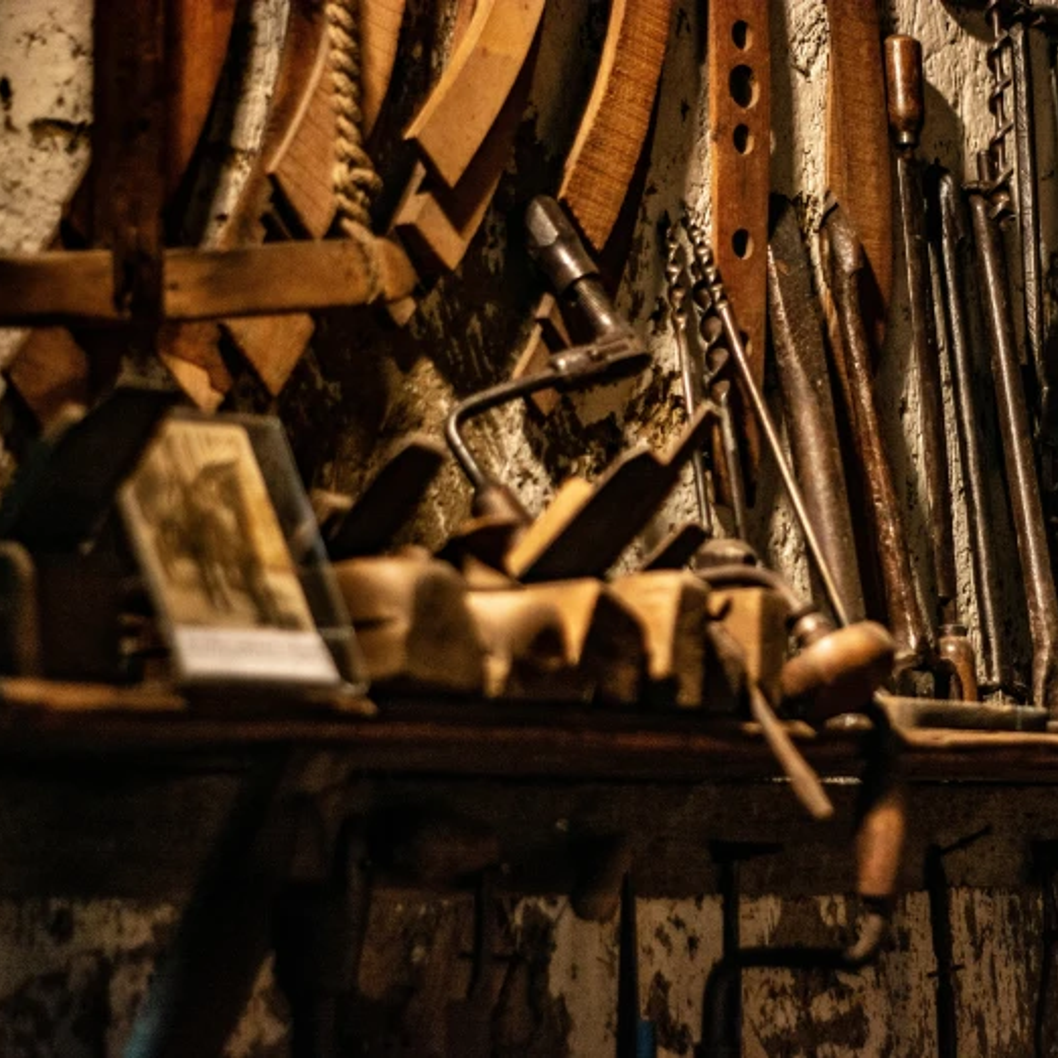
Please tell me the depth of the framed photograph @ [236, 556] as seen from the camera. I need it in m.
Approx. 2.40 metres.
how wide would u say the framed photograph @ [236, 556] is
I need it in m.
Approx. 0.15 metres.
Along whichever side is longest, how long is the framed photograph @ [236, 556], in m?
Approx. 0.25 metres.
